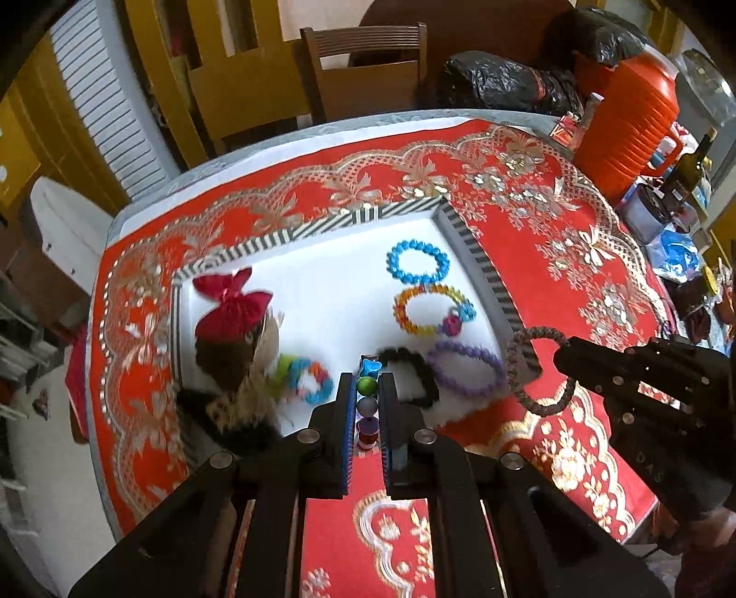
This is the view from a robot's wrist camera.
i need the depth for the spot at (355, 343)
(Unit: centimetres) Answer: ~26.1 cm
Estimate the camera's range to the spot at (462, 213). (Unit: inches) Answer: ~13.3 in
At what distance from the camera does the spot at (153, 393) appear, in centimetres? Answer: ~23.5 cm
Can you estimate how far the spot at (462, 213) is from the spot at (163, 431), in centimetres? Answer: ~43.7 cm
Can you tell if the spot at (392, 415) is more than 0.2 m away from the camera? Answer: no
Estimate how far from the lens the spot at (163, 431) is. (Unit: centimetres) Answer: ~21.9 cm
